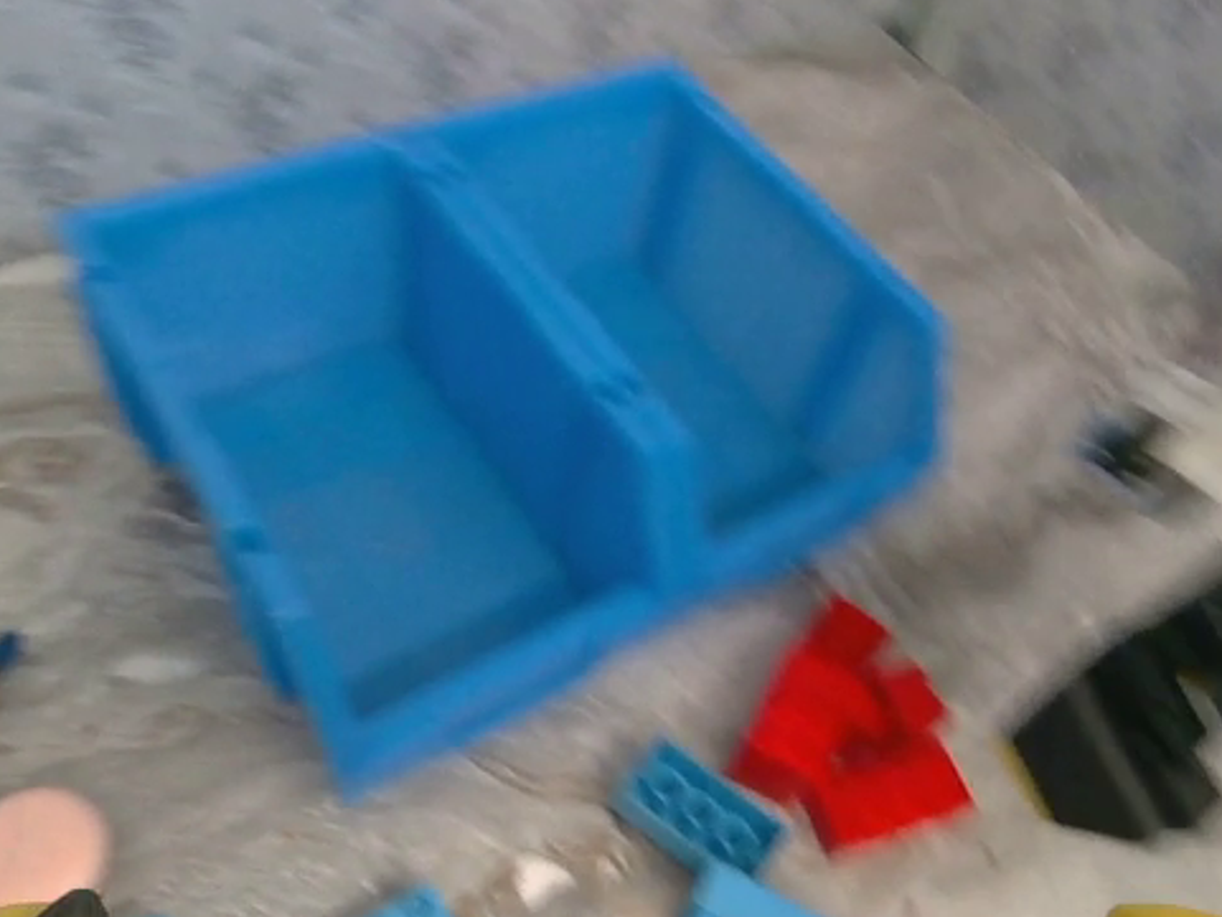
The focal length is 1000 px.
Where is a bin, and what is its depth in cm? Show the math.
Location: (542, 384)
Endpoints: (402, 127), (669, 618)
Apparent span = √((669 − 402)² + (618 − 127)²) = 559 px
Physical span ≈ 24.3 cm
Depth = focal length × physical span ÷ apparent span = 1000 × 24.3 ÷ 559 = 43.5 cm
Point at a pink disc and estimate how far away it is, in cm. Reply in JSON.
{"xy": [31, 844], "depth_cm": 34.8}
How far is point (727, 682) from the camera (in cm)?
44.6
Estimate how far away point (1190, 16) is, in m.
0.658
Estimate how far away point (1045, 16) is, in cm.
73.5
